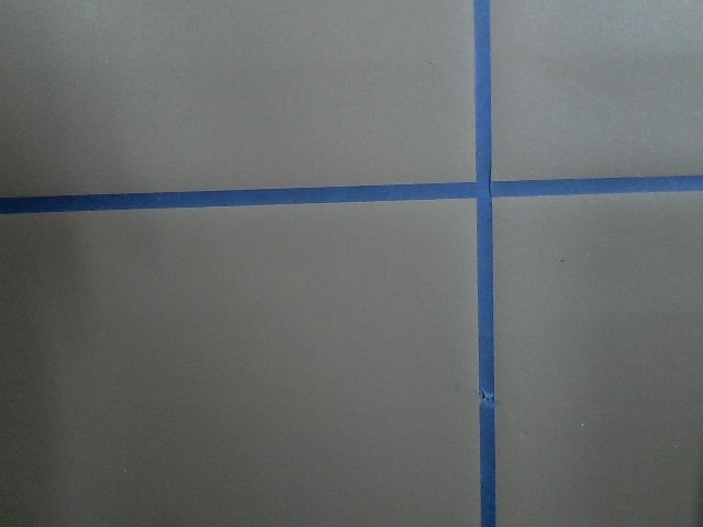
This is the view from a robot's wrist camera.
Q1. camera to the spot at pixel [636, 183] distance pls
Reply in plain English.
A1. About 32cm.

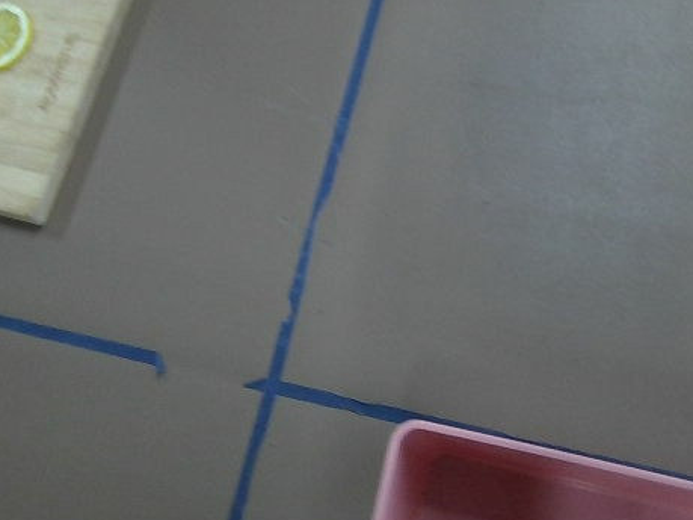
Q2. camera to the spot at pixel [417, 114] distance pls
Reply in plain English.
A2. About 52cm.

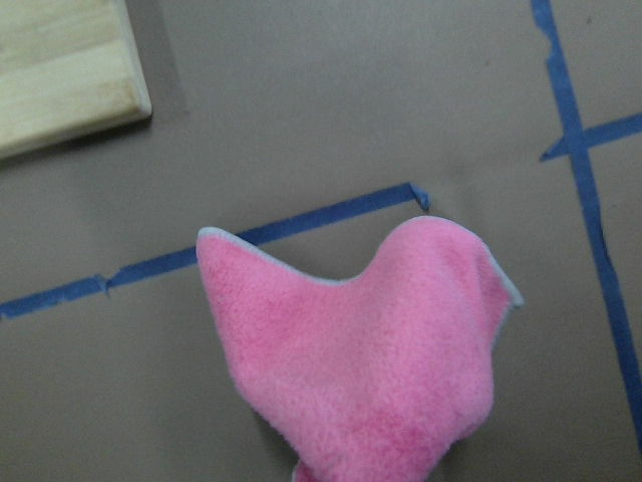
Q3. camera to the spot at pixel [542, 374] distance pls
Reply in plain English.
A3. About 25cm.

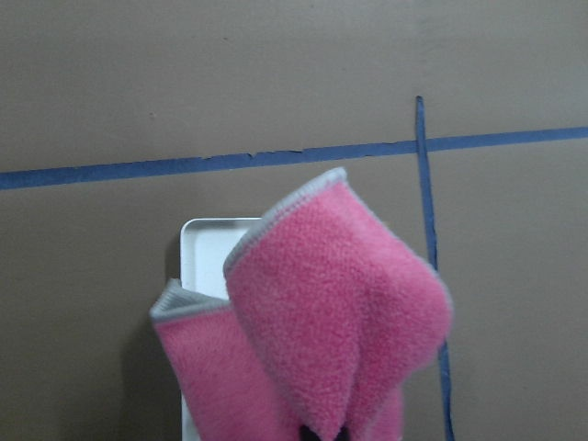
Q4. camera to the spot at pixel [97, 19] distance pls
Reply in plain English.
A4. About 26cm.

